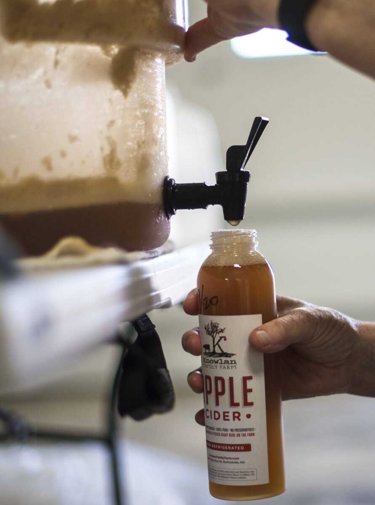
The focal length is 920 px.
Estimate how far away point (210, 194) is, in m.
0.653
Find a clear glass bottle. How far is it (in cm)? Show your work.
Pixel: (240, 371)
Endpoints: (230, 232), (248, 498)
Apparent size = sqrt((248 - 230)^2 + (498 - 232)^2) = 267 px
True size ≈ 18.5 cm
Depth = focal length * true size / apparent size = 920 * 18.5 / 267 = 63.7 cm
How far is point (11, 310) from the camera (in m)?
0.417
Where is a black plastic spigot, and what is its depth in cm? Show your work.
Pixel: (224, 185)
Endpoints: (168, 218), (268, 121)
Apparent size = sqrt((268 - 168)^2 + (218 - 121)^2) = 139 px
True size ≈ 9.8 cm
Depth = focal length * true size / apparent size = 920 * 9.8 / 139 = 64.9 cm
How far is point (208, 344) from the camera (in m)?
0.641
